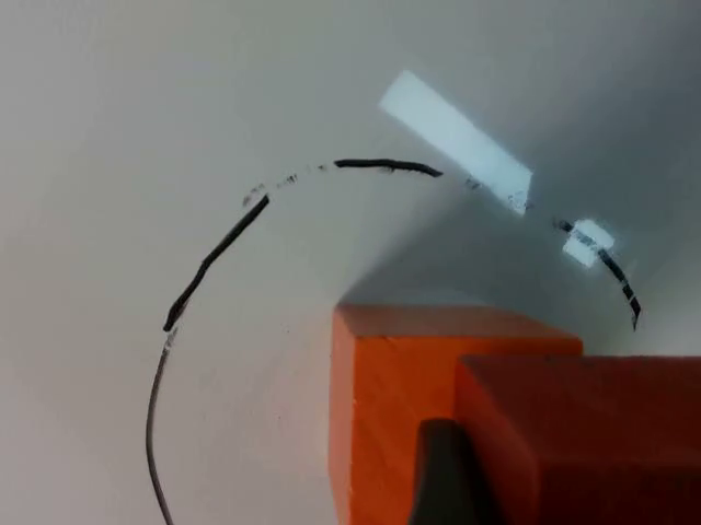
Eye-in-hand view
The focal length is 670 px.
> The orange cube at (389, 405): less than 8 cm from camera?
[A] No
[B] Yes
A
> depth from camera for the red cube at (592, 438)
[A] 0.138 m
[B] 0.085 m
B
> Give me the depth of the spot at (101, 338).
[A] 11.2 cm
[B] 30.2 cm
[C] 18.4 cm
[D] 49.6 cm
C
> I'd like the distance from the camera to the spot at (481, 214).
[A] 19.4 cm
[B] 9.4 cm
A
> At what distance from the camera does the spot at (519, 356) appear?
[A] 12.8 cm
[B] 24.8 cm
A
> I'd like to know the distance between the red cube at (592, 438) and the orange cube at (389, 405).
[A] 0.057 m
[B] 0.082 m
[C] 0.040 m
A
